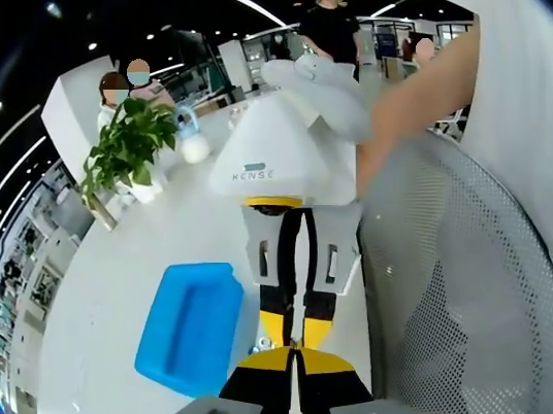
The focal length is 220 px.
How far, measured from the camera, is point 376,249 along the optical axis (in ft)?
0.872

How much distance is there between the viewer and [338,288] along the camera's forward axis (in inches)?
5.41

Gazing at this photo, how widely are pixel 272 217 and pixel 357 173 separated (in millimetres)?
66

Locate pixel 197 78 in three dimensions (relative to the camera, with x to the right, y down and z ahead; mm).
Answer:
(-1947, -3163, 4386)

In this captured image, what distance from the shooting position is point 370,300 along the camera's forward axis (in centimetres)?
23.2

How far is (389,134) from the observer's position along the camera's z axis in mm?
157

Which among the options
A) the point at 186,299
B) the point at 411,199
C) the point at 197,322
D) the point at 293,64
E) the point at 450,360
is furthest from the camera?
the point at 186,299

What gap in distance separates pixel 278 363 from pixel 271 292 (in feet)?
0.246

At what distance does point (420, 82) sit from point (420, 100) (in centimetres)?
2.3

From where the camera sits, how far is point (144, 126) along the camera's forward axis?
51.5cm

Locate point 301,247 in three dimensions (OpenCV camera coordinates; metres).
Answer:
(0.037, 0.059, 0.312)

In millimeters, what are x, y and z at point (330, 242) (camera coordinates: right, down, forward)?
(36, 23, 139)

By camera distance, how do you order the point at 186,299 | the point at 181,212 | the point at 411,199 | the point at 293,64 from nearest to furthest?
the point at 293,64, the point at 411,199, the point at 186,299, the point at 181,212

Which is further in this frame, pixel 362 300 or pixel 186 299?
pixel 186 299

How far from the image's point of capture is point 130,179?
1.770ft

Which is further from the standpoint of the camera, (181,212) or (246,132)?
(181,212)

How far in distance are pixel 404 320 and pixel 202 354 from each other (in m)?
0.257

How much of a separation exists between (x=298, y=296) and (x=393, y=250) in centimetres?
13.7

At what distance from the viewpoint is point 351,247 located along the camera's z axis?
0.135 metres

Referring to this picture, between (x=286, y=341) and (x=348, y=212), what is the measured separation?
114 mm

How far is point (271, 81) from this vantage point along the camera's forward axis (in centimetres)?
8.7

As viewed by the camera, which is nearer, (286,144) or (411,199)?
(286,144)

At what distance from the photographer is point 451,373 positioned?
0.118 m
